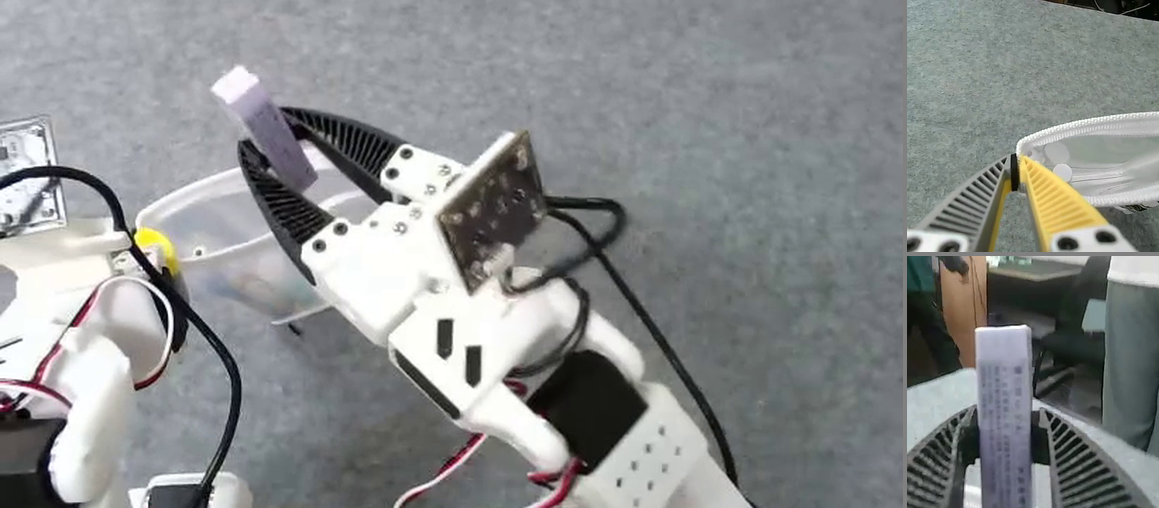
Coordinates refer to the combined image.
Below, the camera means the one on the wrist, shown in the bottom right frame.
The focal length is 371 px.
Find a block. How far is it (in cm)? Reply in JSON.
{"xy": [1005, 468], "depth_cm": 12.1}
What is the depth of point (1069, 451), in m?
0.106
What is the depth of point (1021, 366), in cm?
12.1
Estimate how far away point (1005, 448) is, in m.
0.121
